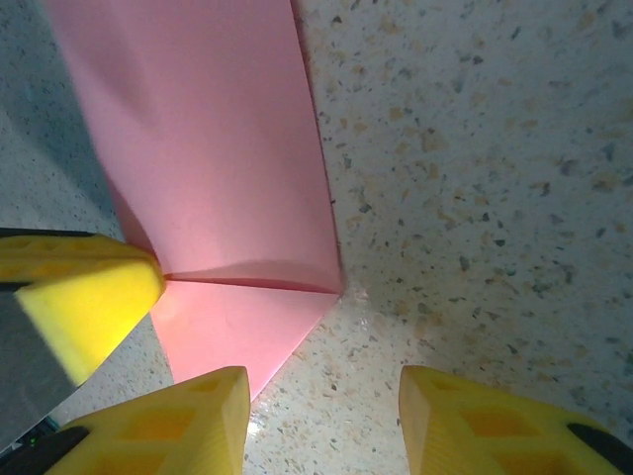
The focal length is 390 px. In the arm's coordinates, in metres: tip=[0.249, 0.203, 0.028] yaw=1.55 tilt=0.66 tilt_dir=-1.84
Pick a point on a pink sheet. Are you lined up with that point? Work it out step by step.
Pink sheet: pixel (194, 93)
Going straight down, the gripper lands at: (365, 348)
Error right in the picture ≈ -0.060 m
Error up in the picture ≈ 0.070 m
Picture right, in the arm's axes = (cos(yaw), sin(yaw)) = (cos(1.55), sin(1.55)) = (0.021, 1.000)
Picture up, in the arm's axes = (-sin(yaw), cos(yaw)) = (-1.000, 0.021)
Move = error right × picture right + error up × picture up = -0.060 × (0.021, 1.000) + 0.070 × (-1.000, 0.021) = (-0.071, -0.059) m
Target = tip + move = (0.249, 0.203) + (-0.071, -0.059) = (0.178, 0.144) m
Distance to move = √((-0.071)² + (-0.059)²) = 0.092 m
Lined up (within 0.02 m)? 0.092 ≥ 0.02, so no
